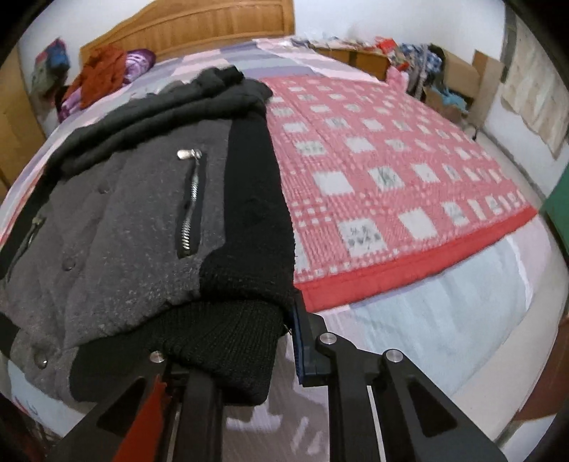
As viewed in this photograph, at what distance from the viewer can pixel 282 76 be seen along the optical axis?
58.2 centimetres

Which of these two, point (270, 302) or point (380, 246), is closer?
point (270, 302)

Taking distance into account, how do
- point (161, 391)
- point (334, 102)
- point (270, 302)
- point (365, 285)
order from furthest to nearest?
point (334, 102) → point (365, 285) → point (270, 302) → point (161, 391)

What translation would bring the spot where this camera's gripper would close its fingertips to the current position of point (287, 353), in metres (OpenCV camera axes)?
(0.006, 0.048, 0.018)

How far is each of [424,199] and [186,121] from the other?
362mm

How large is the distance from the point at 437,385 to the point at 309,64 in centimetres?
113.7

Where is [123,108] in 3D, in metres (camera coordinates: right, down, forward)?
(-0.293, -0.249, 0.280)

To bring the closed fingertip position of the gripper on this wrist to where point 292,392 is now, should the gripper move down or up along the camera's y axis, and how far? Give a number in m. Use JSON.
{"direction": "down", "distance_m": 0.073}

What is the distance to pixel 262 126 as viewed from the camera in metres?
0.28

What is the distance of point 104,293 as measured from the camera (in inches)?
5.22

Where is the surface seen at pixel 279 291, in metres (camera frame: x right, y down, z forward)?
(0.000, 0.026, 0.110)

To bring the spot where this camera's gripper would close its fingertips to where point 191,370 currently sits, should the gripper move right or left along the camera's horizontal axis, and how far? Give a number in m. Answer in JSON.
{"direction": "left", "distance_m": 0.031}

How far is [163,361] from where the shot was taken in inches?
2.42

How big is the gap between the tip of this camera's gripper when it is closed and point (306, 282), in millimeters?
53

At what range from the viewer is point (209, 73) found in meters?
0.29

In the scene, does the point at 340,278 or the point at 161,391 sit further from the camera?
the point at 340,278

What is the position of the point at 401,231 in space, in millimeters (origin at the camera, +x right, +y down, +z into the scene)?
(130, -8, 206)

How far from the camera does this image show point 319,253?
19.3cm

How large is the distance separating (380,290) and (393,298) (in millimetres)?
15

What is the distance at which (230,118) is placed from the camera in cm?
29.7

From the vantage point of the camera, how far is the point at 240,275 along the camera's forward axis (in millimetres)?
113

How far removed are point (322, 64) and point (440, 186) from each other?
94.6cm

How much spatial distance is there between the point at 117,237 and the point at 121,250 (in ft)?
0.07

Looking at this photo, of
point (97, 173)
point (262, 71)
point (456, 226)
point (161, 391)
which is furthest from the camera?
point (262, 71)

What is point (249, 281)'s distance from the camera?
11.1 cm

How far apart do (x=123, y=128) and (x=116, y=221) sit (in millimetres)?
226

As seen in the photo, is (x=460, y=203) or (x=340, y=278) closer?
(x=340, y=278)
